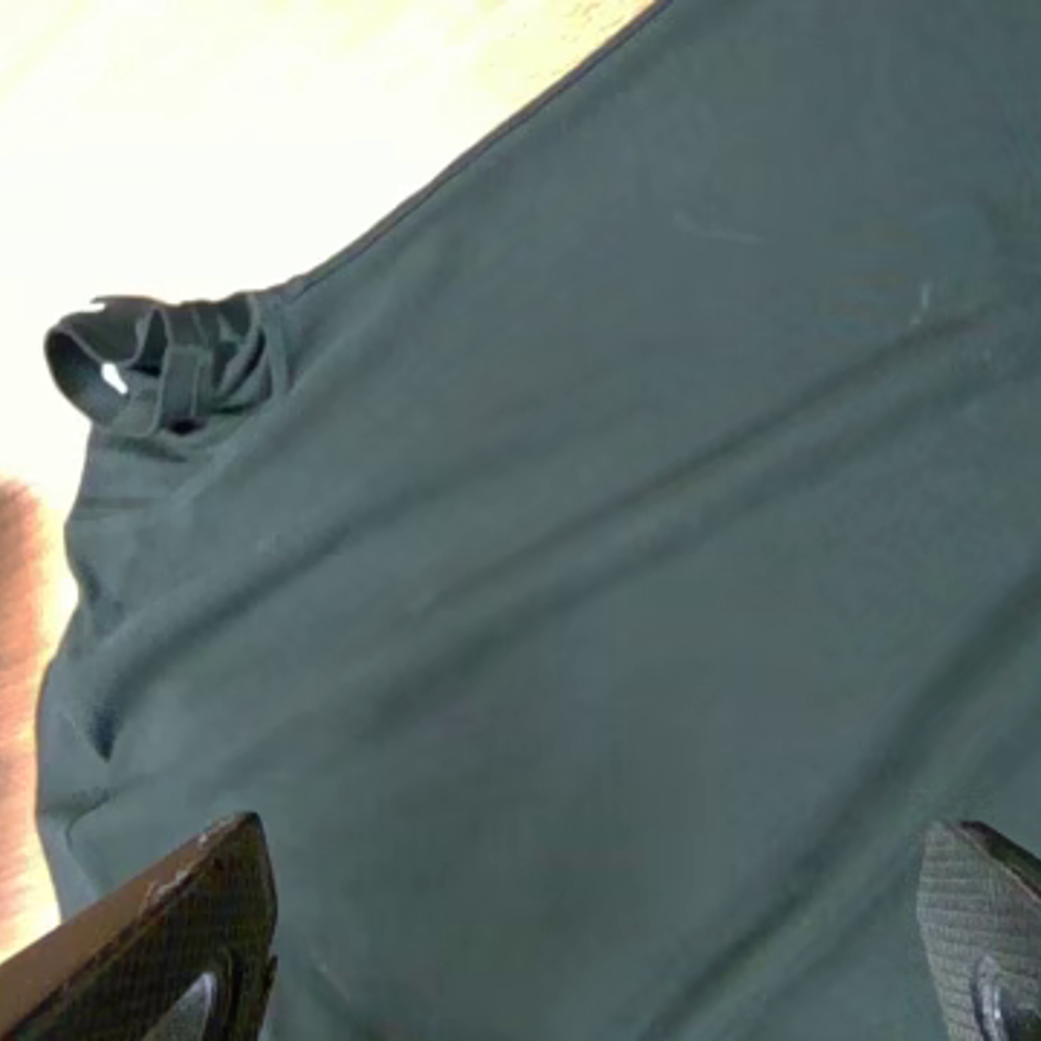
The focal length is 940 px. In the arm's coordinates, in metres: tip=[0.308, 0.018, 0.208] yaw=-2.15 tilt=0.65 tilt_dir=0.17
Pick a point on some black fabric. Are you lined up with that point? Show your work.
Black fabric: pixel (880, 458)
Spot straight below the gripper: (949, 651)
Offset right in the picture ≈ -0.021 m
Offset up in the picture ≈ 0.061 m
Picture right, in the arm's axes = (cos(yaw), sin(yaw)) = (cos(-2.15), sin(-2.15)) = (-0.547, -0.837)
Picture up, in the arm's axes = (-sin(yaw), cos(yaw)) = (0.837, -0.547)
Move = offset right × picture right + offset up × picture up = -0.021 × (-0.547, -0.837) + 0.061 × (0.837, -0.547) = (0.063, -0.016) m
Goal = tip + move = (0.308, 0.018) + (0.063, -0.016) = (0.371, 0.002) m
Length of the move = √(0.063² + (-0.016)²) = 0.065 m
Lined up (within 0.02 m)? 0.065 ≥ 0.02, so no
